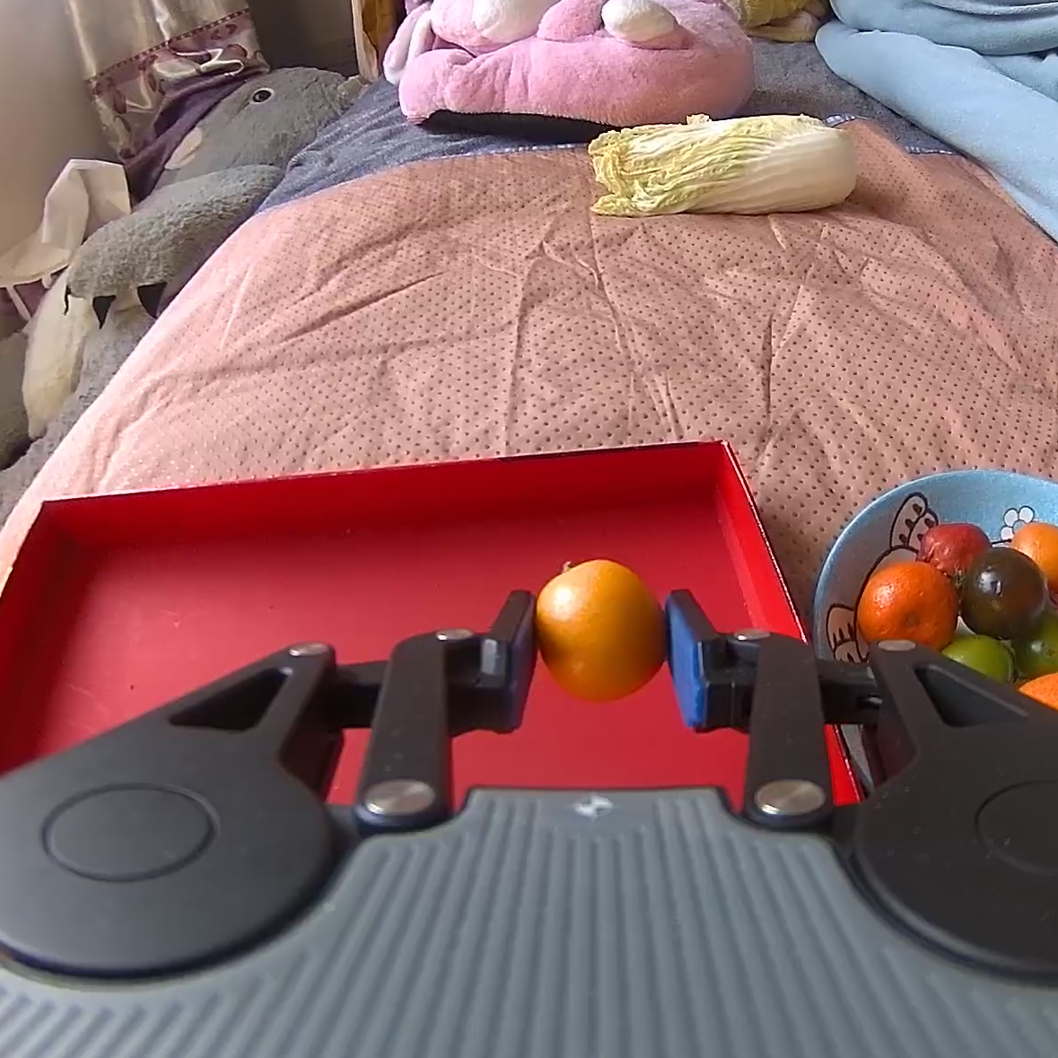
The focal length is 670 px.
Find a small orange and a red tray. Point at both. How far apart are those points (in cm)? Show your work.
Small orange: at (598, 618), depth: about 13.6 cm
Red tray: at (129, 602), depth: about 24.5 cm
Gap across the image: about 21.7 cm
Depth gap = 24.5 - 13.6 = 10.9 cm
Total distance = sqrt(gap across the image^2 + depth gap^2) = sqrt(21.7^2 + 10.9^2) = 24.3 cm
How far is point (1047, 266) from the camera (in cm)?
44.8
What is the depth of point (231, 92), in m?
1.076
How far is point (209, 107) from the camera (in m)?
1.048
